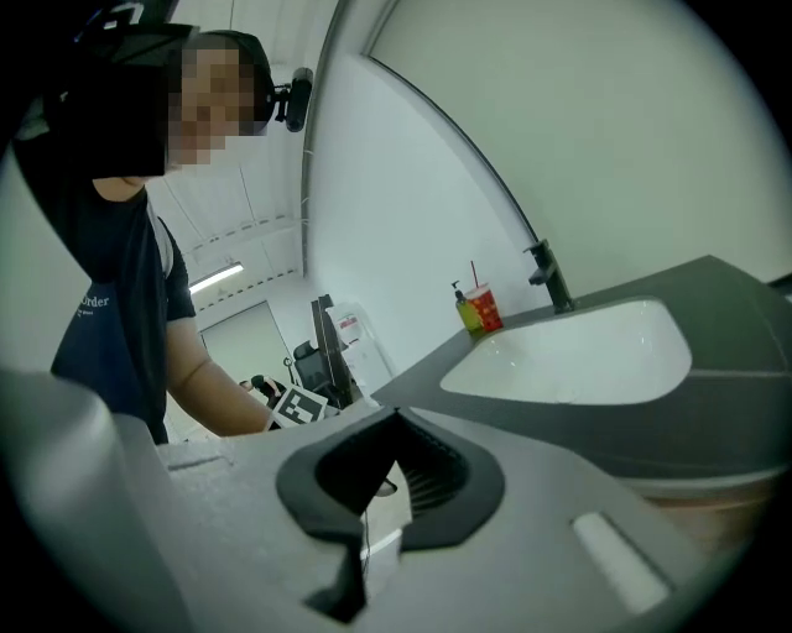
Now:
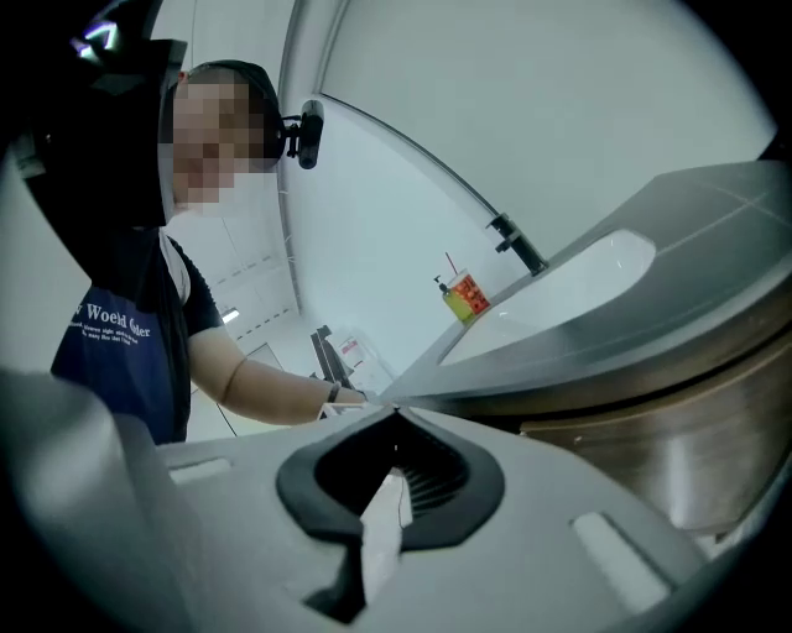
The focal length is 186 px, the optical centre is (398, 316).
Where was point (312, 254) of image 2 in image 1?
[327, 221]
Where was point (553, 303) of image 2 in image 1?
[569, 350]
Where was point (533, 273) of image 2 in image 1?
[557, 311]
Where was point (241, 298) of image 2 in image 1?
[247, 253]
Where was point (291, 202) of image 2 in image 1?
[315, 163]
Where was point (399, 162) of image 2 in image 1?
[441, 148]
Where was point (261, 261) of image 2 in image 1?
[274, 219]
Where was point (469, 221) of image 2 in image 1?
[503, 232]
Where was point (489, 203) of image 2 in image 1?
[528, 222]
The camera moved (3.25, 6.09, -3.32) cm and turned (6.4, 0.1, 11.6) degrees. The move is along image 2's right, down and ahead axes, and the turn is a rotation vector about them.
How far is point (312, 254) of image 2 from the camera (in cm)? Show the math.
Match in image 1: (327, 221)
Lens distortion: too large to triangulate
Estimated depth: about 177.6 cm
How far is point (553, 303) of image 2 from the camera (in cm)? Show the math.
Match in image 1: (569, 350)
Lens distortion: too large to triangulate
Estimated depth: about 33.5 cm
